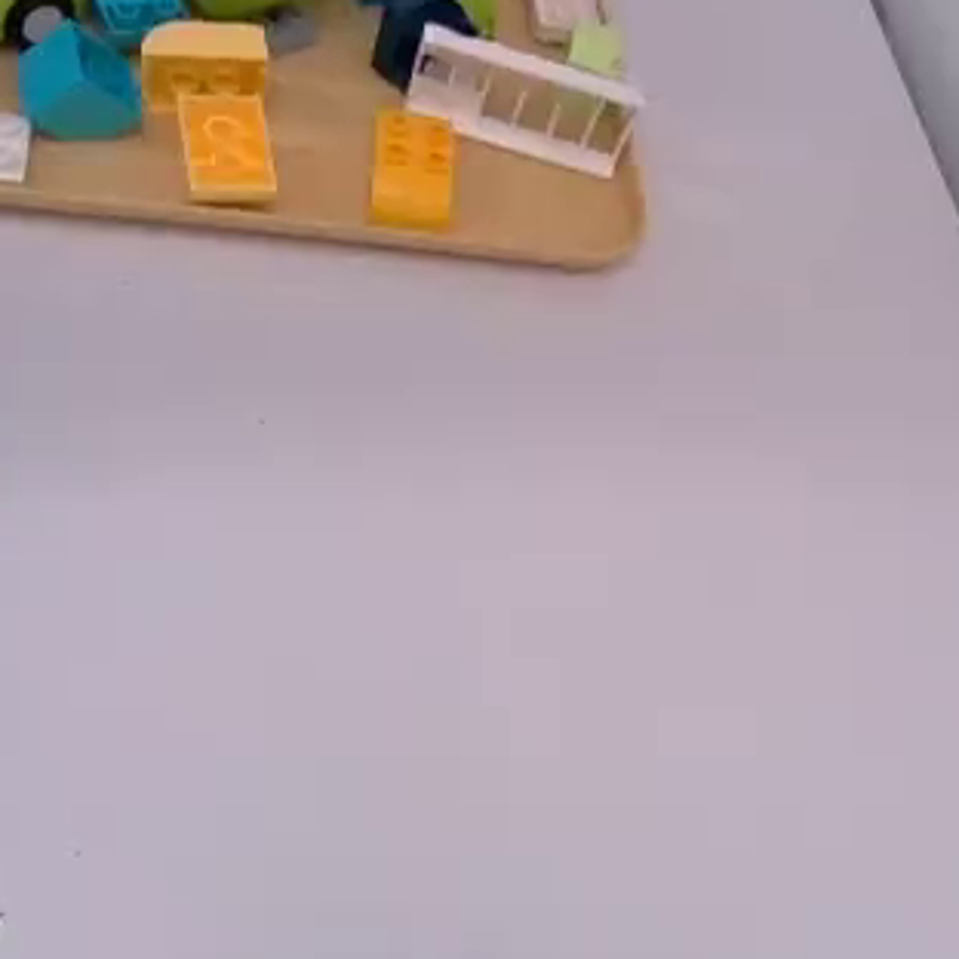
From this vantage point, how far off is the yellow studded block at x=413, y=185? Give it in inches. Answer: That's 18.8 inches.
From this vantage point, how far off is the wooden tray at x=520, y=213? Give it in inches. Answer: That's 20.1 inches.
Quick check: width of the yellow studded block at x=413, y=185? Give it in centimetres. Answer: Roughly 3.0 centimetres.
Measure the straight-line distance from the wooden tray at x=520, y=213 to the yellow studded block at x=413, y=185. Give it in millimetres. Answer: 54 millimetres or so.
